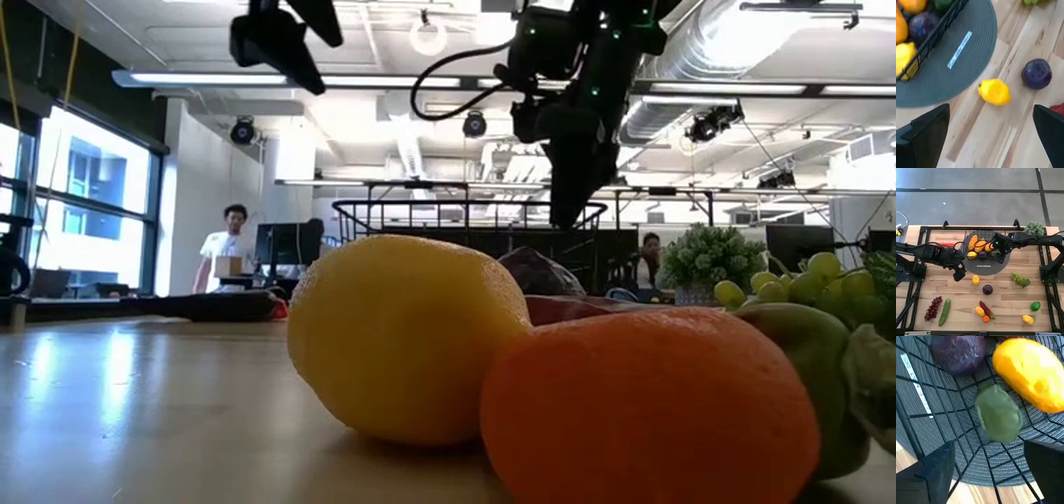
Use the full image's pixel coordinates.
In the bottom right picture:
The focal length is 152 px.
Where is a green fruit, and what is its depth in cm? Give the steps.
Location: (999, 416)
Edges: (979, 387), (1015, 439)
Apparent span = sqrt((1015 - 979)^2 + (439 - 387)^2) = 63 px
True span: about 7.8 cm
Depth = focal length * true span / apparent span = 152 * 7.8 / 63 = 18.8 cm
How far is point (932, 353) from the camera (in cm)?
17.2
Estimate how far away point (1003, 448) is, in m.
0.22
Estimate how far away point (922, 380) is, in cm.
21.6
